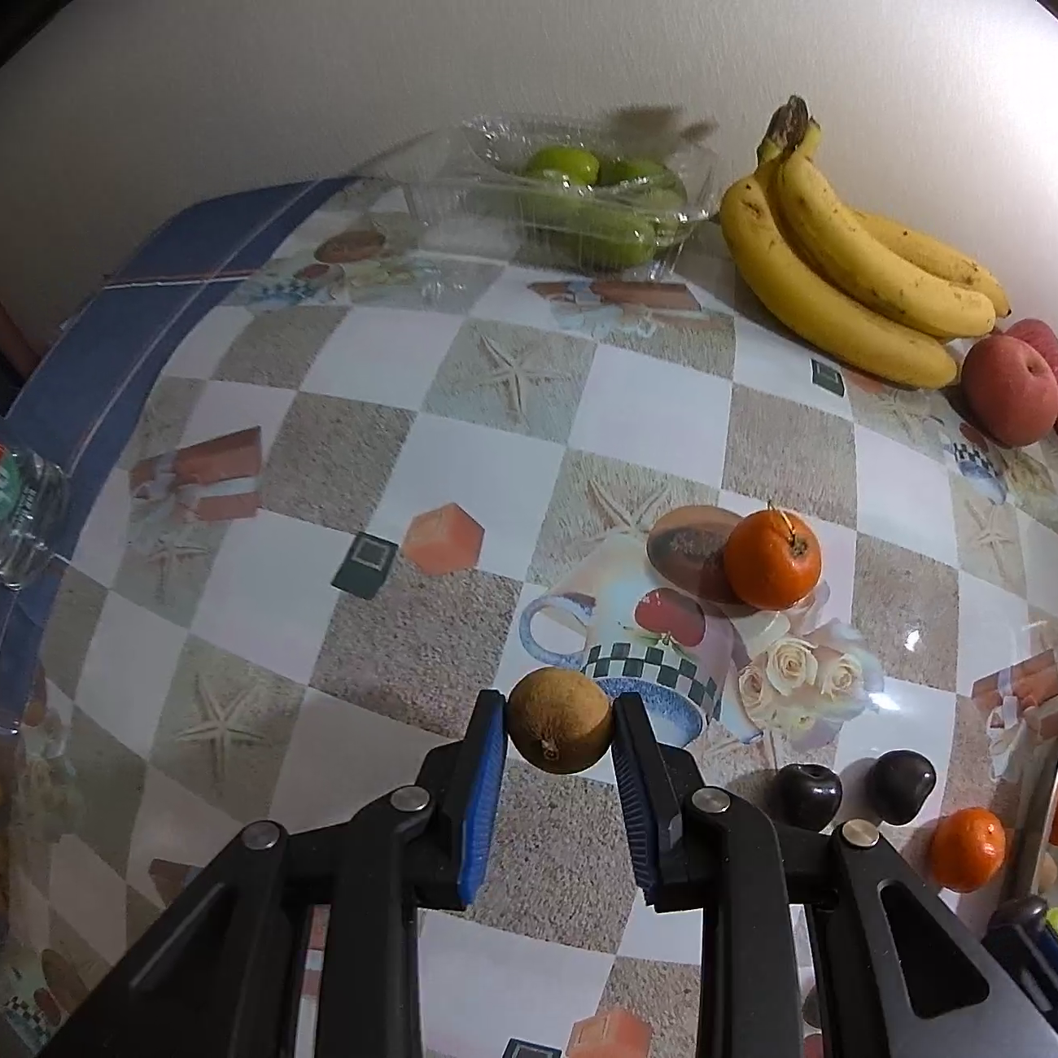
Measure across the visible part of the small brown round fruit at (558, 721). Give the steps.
True size ≈ 2.6 cm
Edge pixels: (558, 668), (558, 773)
Size in pixels = 773 − 668 = 105 px
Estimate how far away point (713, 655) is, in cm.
17.4
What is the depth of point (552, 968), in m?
0.133
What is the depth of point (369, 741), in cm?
16.1
